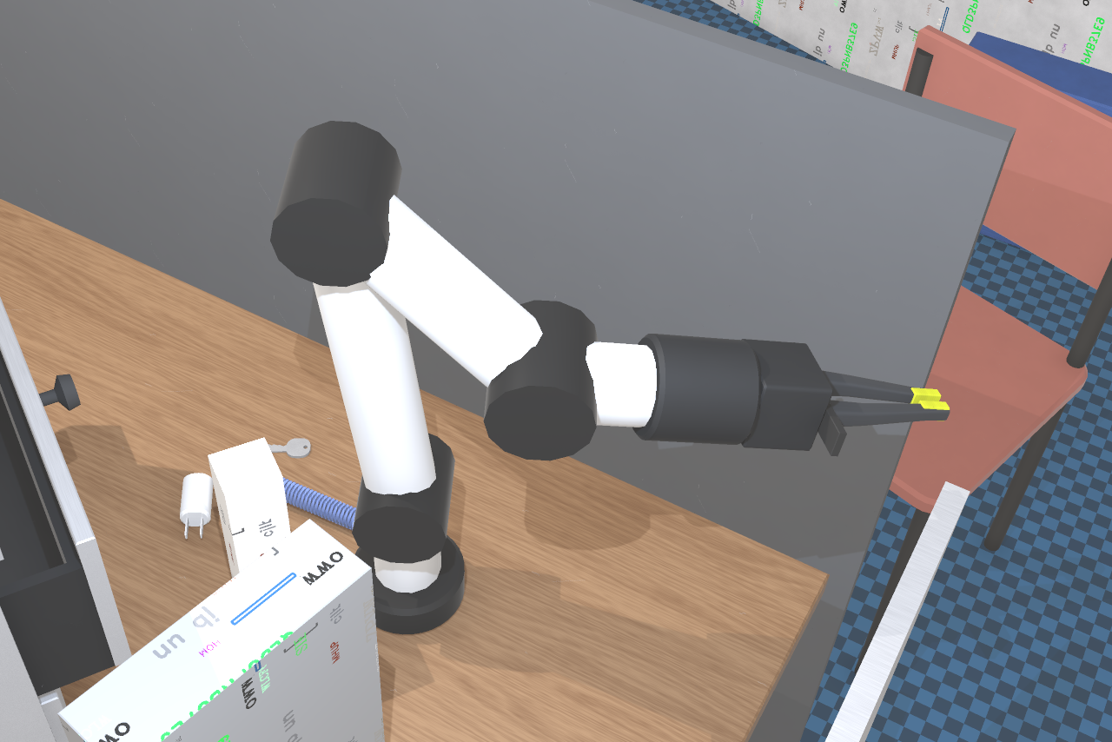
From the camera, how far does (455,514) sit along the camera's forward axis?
1.241 meters

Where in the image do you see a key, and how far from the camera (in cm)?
(293,447), 128.2 cm

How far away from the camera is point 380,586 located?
44.90 inches

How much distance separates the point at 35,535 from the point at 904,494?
1257mm

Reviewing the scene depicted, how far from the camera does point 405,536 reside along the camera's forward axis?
1.064m

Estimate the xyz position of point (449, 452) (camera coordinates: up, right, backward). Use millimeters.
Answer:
(-65, -85, -1103)

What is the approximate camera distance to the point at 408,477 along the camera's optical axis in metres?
1.036

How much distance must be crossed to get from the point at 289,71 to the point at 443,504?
1.699ft

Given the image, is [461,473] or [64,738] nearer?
[64,738]

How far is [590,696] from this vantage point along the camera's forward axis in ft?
3.672

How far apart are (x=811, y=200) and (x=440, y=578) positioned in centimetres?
43.8

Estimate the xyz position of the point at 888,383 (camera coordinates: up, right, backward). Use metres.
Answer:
(-0.009, 0.238, -0.993)

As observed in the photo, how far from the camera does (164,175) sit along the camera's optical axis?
5.128ft

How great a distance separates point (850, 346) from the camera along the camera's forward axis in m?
1.216

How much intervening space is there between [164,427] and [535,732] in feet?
1.530

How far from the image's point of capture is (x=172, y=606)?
1159mm

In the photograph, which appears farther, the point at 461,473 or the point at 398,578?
the point at 461,473

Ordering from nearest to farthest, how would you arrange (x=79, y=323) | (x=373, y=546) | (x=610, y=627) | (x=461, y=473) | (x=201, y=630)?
(x=201, y=630)
(x=373, y=546)
(x=610, y=627)
(x=461, y=473)
(x=79, y=323)
